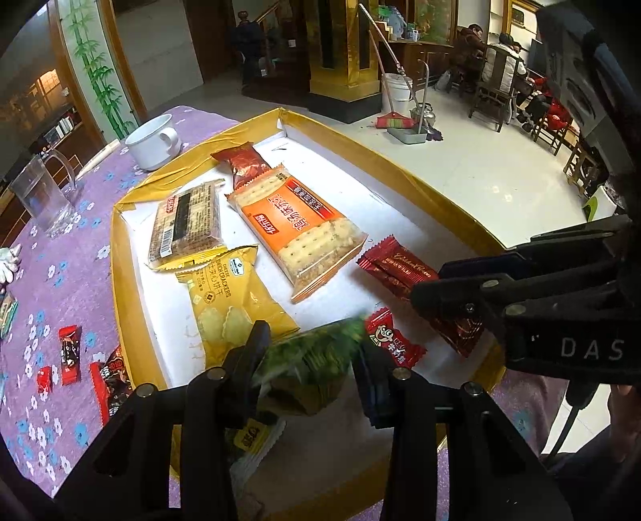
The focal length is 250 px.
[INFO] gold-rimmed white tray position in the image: (398, 172)
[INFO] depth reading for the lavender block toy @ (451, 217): Not visible
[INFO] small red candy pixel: (391, 340)
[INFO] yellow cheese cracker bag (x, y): (230, 305)
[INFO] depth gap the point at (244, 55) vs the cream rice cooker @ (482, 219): No cream rice cooker visible
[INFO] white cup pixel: (154, 140)
